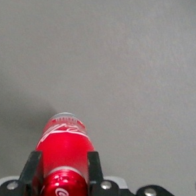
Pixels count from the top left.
[request] From the camera, how far is the bottle at (65, 142)? [mm] Number only.
[reply] 180
[request] Less than 550 mm from the camera: is that where point (93, 135) is? Write 1 for yes and 0 for no.
[reply] 1
[request] Report the depth value at point (40, 40). [mm] Number only.
[reply] 404
[request] Q: distance between point (136, 184) and the bottle at (65, 142)? [mm] Number only.
[reply] 296
[request] How far off is point (125, 150) from whoever took this picture? [mm] Number only.
[reply] 433
[request] Which is farther away in this picture, point (55, 102) or point (52, 119)?
[reply] point (55, 102)
